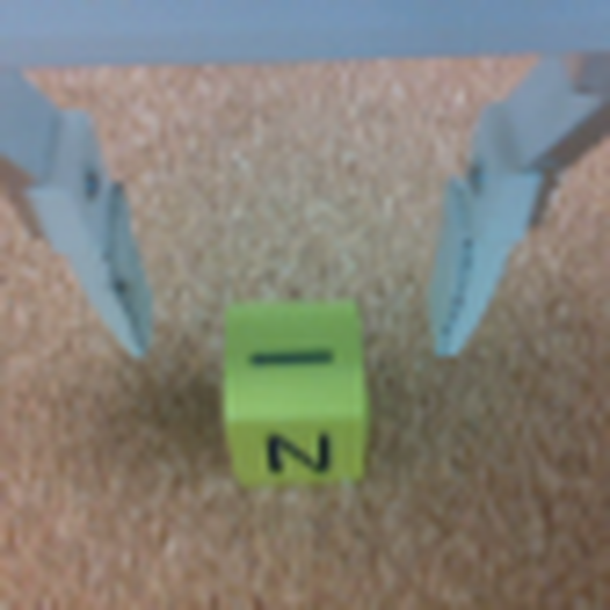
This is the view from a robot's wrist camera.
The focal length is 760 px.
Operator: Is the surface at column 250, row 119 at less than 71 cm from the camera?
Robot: Yes
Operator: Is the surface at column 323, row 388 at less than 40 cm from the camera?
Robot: Yes
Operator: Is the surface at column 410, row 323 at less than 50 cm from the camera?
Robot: Yes
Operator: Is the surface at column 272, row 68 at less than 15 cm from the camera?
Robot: No
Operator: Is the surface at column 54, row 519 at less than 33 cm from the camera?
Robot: Yes
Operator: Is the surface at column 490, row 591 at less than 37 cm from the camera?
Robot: Yes
